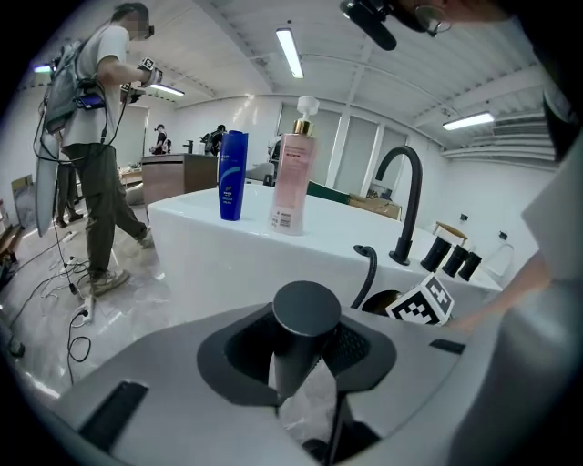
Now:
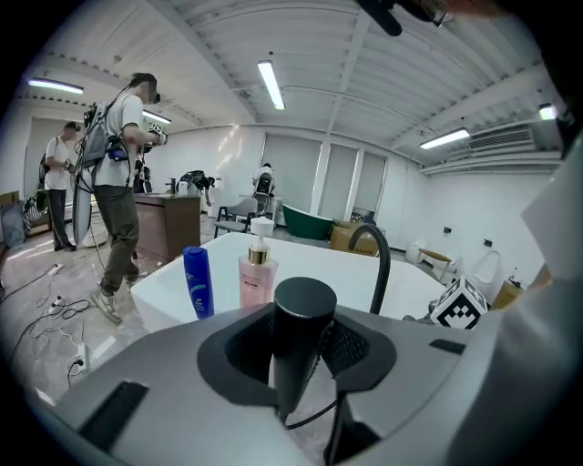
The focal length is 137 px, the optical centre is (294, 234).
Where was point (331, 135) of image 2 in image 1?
[350, 107]
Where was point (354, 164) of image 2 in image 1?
[374, 139]
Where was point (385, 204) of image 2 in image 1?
[404, 183]
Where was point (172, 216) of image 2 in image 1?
[191, 173]
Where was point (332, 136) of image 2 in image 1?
[352, 108]
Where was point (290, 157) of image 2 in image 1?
hidden
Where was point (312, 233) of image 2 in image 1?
hidden
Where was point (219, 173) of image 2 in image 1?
hidden
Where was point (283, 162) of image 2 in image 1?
hidden
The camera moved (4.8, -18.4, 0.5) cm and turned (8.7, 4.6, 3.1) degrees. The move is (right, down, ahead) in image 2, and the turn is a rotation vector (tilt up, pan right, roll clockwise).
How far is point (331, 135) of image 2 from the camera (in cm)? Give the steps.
In image 1: (350, 107)
Lens distortion: too large to triangulate
Depth ~ 307.3 cm
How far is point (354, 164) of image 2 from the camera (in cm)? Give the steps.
In image 1: (374, 139)
Lens distortion: too large to triangulate
Depth ~ 332.2 cm
